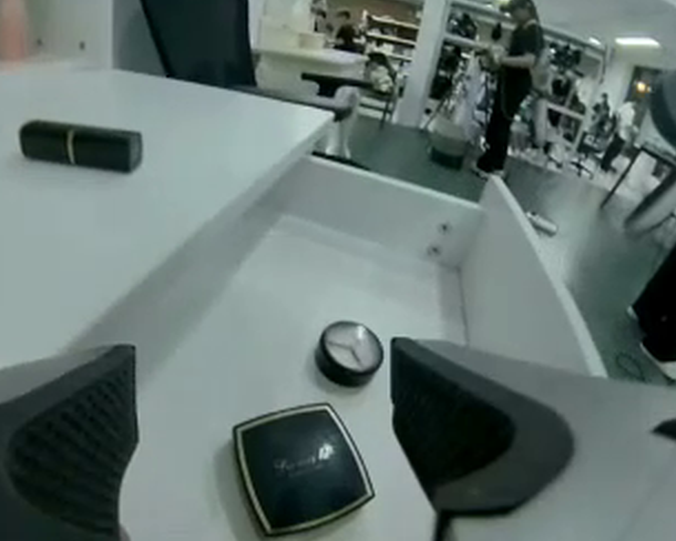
Which lies at the greater depth: the spot at pixel 572,140 or the spot at pixel 470,233?
=> The spot at pixel 572,140
In terms of distance from the camera, does the spot at pixel 224,85 exceed the open drawer located at 364,189? Yes or no?
=> Yes
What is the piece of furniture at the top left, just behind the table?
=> It is a black office chair.
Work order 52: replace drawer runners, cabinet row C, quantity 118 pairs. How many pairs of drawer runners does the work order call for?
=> 118 pairs
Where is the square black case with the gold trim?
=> It is in the open drawer, next to a small round black object.
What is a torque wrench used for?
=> Tightening bolts to a set torque
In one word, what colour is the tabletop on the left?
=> White
